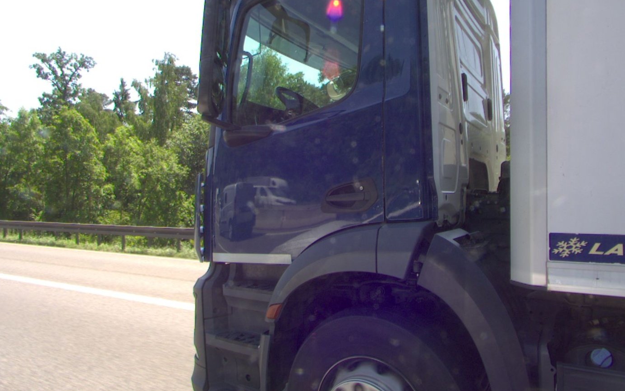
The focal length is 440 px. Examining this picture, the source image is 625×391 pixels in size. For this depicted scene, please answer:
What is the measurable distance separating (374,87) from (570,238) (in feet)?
4.00

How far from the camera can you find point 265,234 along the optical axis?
242cm

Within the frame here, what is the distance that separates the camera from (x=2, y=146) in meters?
41.0

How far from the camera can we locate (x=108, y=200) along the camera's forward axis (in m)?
38.8

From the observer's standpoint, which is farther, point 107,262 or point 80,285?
point 107,262

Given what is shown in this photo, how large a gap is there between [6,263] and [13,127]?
2989cm

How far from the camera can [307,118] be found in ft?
8.28

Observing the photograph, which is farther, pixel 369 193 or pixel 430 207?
pixel 369 193

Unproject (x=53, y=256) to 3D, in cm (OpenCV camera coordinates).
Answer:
(-718, 164, 1241)

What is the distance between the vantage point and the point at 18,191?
41.4 metres

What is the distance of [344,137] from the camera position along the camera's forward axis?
85.1 inches

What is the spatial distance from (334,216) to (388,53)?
31.3 inches

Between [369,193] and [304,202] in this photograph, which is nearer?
[369,193]

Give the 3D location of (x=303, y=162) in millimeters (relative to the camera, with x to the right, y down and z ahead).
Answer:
(-42, -164, 2289)

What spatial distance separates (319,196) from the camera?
225cm

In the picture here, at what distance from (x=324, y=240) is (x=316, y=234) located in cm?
7

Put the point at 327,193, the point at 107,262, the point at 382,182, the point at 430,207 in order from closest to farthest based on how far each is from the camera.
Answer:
1. the point at 430,207
2. the point at 382,182
3. the point at 327,193
4. the point at 107,262

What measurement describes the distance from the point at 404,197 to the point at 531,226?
91cm

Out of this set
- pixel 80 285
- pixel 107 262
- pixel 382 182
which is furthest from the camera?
pixel 107 262

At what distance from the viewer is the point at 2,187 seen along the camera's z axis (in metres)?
41.1

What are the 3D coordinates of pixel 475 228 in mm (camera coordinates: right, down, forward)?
(827, 161, 2221)

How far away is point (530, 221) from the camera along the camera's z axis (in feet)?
7.95

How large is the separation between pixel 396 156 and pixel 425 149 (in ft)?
0.43
